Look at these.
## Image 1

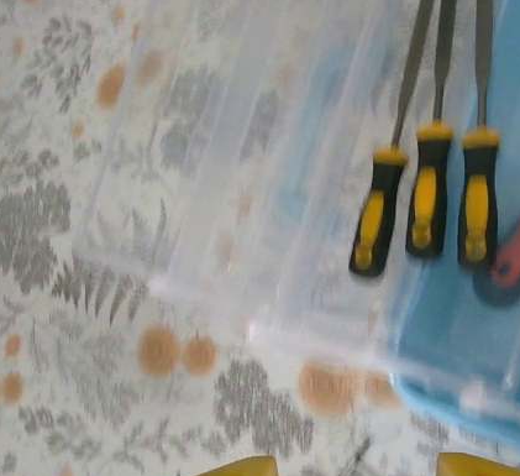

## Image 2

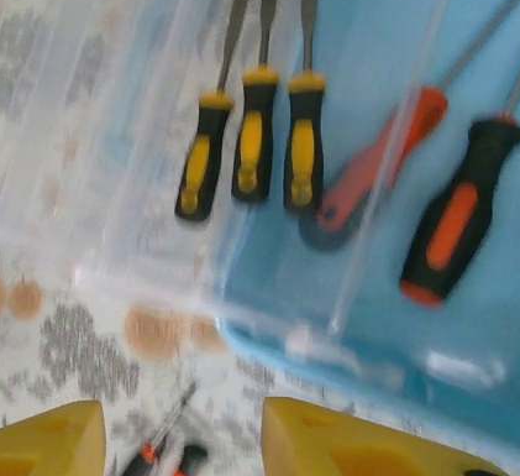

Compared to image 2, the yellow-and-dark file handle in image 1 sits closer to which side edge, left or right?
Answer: right
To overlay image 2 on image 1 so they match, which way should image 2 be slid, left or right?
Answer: right
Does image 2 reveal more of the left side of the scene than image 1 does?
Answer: no
